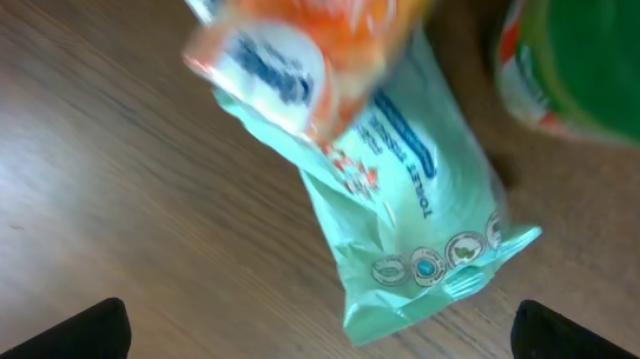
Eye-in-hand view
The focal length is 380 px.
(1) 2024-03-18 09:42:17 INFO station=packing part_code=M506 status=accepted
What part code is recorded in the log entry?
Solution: The recorded part code is M506.
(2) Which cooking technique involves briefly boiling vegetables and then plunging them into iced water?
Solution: Blanching
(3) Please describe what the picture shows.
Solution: An orange packet overlaps a mint-green packet on a brown wood-grain surface, with a green and red rounded container at the upper right and two dark gripper tips along the lower edge.
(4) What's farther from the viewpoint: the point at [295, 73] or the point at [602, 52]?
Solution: the point at [295, 73]
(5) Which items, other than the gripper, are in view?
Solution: Mint-green packet, orange packet, green and red container
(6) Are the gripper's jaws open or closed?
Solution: The gripper's jaws are open.
